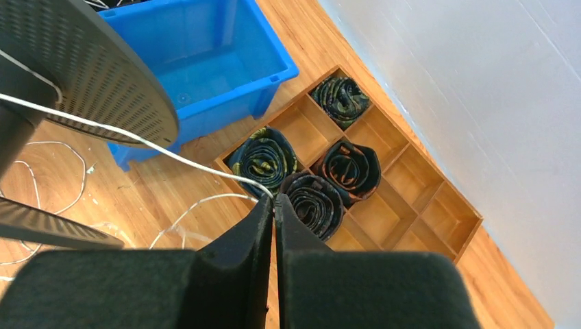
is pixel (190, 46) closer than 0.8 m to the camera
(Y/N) Y
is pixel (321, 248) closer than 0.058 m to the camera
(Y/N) N
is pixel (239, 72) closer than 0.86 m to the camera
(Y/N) Y
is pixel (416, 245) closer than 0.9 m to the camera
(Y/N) Y
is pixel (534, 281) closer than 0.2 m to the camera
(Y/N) N
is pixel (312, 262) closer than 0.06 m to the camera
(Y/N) Y
